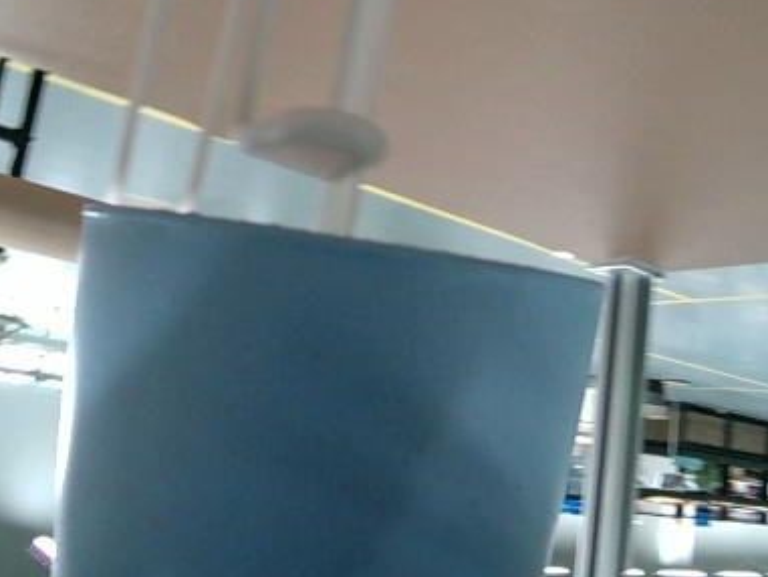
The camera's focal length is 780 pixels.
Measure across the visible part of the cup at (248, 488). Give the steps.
Real size ≈ 6.3 cm
Edge pixels: (65, 472), (554, 516)
Apparent size = √((554 - 65)² + (516 - 472)²) = 491 px
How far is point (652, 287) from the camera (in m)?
0.81
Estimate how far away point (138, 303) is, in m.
0.09
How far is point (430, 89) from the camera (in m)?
0.45
